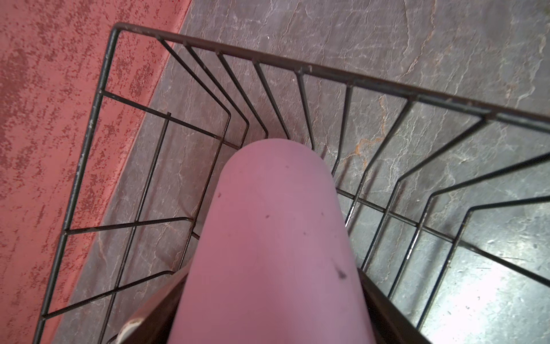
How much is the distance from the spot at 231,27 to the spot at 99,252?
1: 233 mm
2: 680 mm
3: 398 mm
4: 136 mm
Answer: 3
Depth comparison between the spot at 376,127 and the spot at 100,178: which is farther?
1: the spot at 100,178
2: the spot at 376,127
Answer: 1
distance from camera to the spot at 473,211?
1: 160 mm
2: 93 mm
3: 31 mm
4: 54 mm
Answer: 1
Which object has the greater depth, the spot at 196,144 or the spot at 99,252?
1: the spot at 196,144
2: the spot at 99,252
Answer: 2
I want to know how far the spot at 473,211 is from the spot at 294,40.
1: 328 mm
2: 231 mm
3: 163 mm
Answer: 2
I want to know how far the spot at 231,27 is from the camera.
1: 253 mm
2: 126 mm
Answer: 1
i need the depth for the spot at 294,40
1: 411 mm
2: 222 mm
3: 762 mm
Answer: 2
